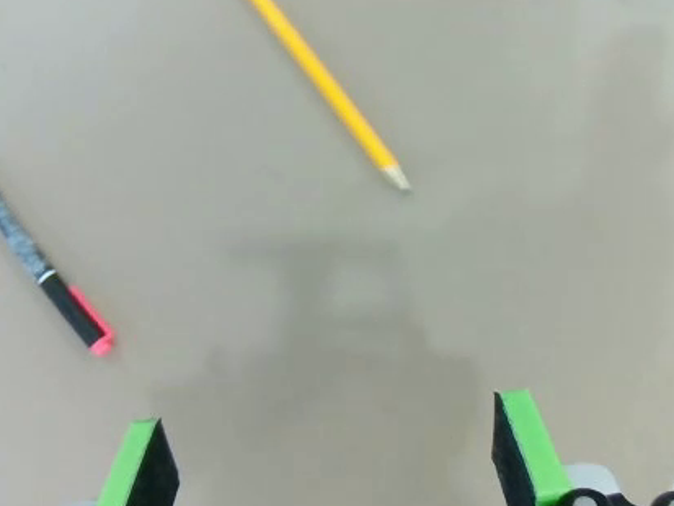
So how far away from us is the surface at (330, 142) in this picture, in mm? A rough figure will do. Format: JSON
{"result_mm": 294}

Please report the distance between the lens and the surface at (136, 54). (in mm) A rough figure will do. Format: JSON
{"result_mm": 294}

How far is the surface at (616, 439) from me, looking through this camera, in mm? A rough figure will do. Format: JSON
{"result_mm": 289}

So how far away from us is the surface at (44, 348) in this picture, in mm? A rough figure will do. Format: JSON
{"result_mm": 283}

